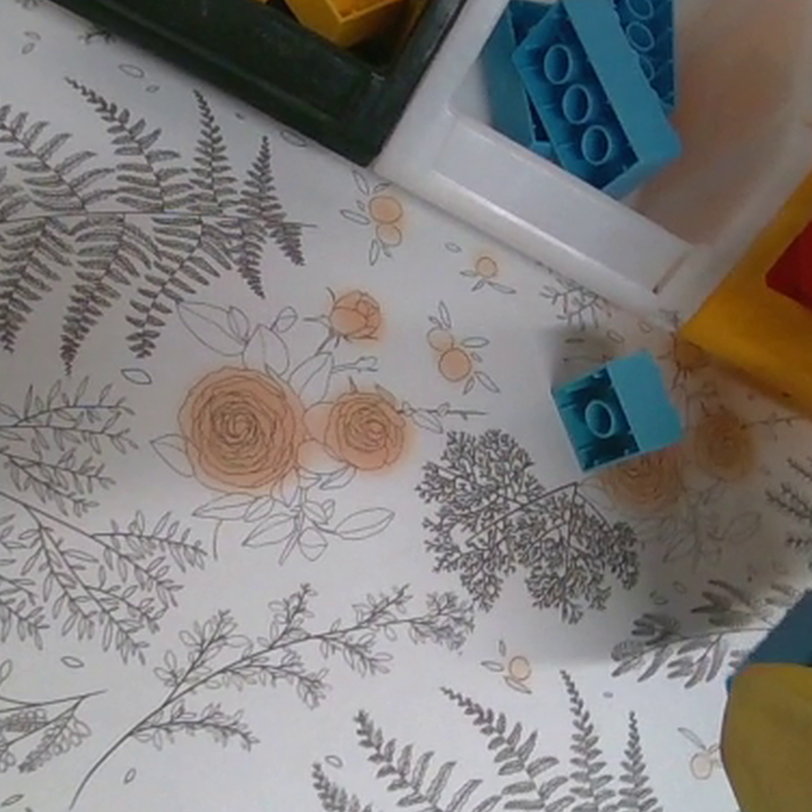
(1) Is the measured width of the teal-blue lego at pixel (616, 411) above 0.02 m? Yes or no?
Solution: Yes
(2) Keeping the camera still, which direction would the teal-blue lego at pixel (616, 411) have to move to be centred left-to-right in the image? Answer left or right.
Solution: Left
